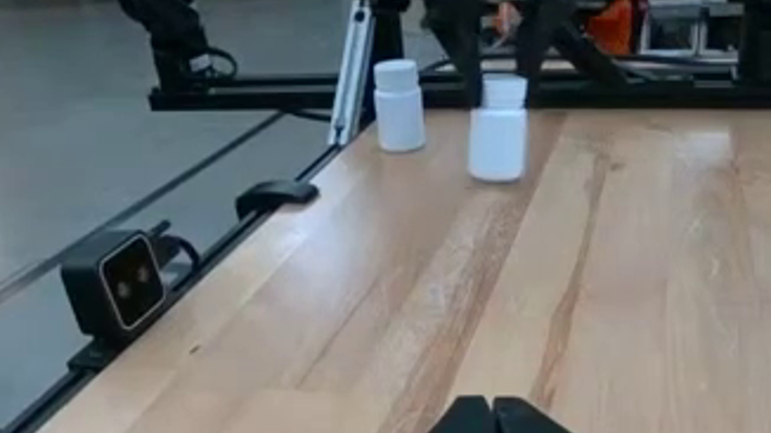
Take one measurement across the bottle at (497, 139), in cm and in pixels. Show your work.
Actual size ≈ 7.8 cm
Edges: (497, 74), (497, 181)
Apparent size = 181 - 74 = 107 px
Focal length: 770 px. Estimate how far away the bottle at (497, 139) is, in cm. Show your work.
Depth = focal length * actual size / apparent size = 770 * 7.8 / 107 = 56.1 cm
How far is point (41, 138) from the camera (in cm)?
348.3
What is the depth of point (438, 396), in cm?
35.7
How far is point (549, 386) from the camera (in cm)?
35.5
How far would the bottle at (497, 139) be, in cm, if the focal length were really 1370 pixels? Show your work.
Depth = focal length * actual size / apparent size = 1370 * 7.8 / 107 = 99.9 cm
